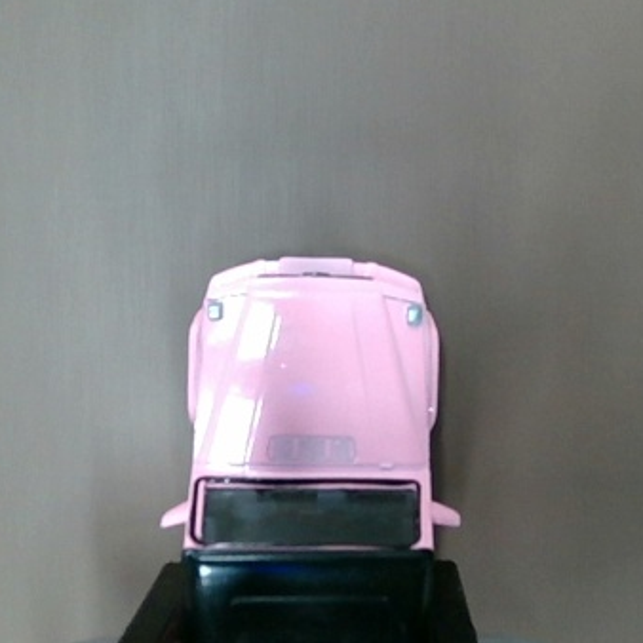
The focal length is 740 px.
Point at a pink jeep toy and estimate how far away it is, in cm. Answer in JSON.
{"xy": [312, 350], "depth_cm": 14.2}
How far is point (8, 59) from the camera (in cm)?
16.6
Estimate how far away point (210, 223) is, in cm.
16.8
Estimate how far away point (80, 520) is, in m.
0.170
